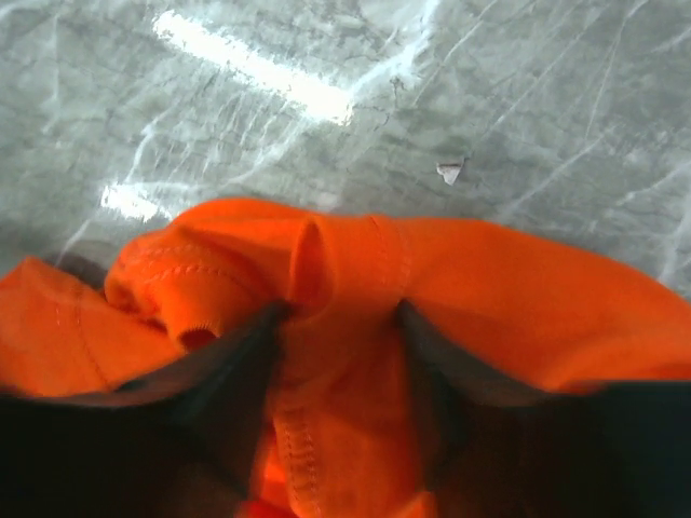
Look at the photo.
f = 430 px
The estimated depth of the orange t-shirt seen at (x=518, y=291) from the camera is 14.2 centimeters.
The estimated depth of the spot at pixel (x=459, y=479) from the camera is 6.7 centimeters.
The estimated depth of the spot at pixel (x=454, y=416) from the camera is 6.6 centimeters.
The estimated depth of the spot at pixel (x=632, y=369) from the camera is 14.2 centimeters.
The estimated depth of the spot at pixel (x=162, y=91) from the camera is 15.1 centimeters.
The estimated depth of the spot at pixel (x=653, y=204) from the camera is 15.4 centimeters.
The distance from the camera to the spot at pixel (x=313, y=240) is 13.0 centimeters.
